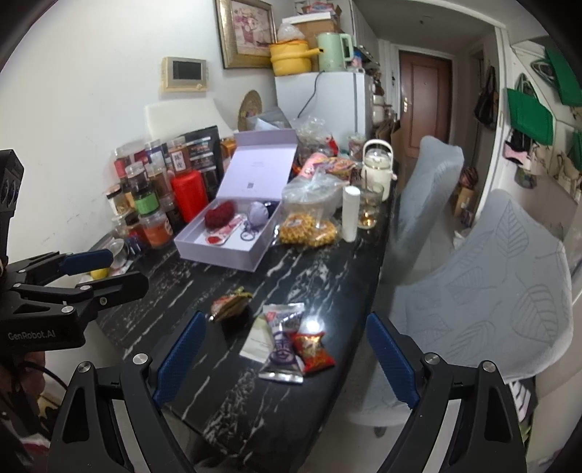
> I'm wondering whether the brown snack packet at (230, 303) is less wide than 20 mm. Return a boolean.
false
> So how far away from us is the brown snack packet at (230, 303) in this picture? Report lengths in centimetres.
Estimated at 34.8 cm.
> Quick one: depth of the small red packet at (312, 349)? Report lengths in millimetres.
About 299 mm from the camera.
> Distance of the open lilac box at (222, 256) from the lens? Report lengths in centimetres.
48.7 cm from the camera.
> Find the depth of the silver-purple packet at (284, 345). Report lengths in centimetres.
Estimated at 29.6 cm.
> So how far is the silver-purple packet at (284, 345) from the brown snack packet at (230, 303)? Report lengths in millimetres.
I get 112 mm.
